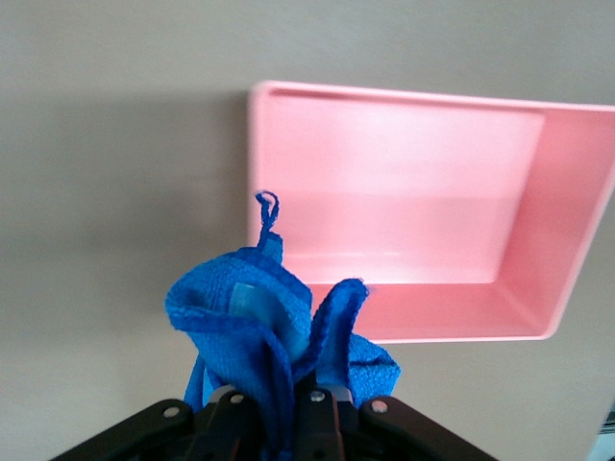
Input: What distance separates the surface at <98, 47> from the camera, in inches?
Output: 12.7
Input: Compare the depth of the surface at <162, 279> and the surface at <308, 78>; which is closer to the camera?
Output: surface at <308, 78>
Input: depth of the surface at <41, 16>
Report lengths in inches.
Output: 12.2
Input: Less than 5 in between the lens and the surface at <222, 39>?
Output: No.
